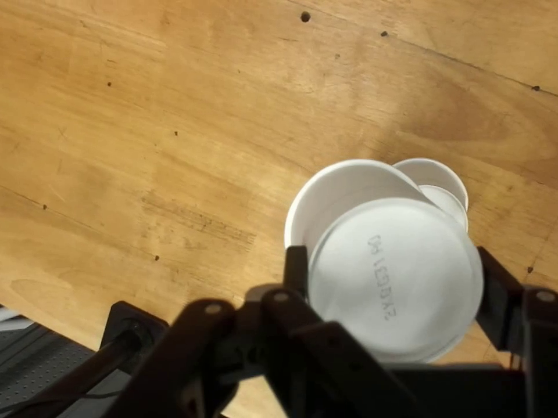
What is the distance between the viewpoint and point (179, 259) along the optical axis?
1.607 feet

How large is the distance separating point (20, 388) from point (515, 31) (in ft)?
4.266

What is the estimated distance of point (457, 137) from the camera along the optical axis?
389 millimetres

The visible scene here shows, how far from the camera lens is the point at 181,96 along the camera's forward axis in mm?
458

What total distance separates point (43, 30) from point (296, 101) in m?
0.297

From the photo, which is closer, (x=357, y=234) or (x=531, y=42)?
(x=357, y=234)

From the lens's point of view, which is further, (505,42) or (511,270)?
(511,270)

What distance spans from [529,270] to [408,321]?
0.302 metres

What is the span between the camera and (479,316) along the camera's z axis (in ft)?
0.472

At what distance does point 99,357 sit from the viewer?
1.493 feet

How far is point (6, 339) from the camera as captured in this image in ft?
3.553

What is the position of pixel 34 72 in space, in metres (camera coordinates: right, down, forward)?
(-0.274, -0.153, 0.501)

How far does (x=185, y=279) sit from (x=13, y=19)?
0.347 meters

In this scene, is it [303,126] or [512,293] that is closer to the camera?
[512,293]

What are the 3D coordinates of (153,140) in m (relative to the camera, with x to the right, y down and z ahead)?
(-0.135, -0.075, 0.474)

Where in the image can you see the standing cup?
(451, 200)

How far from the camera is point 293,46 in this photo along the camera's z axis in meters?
0.417

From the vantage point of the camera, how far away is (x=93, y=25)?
0.472 m
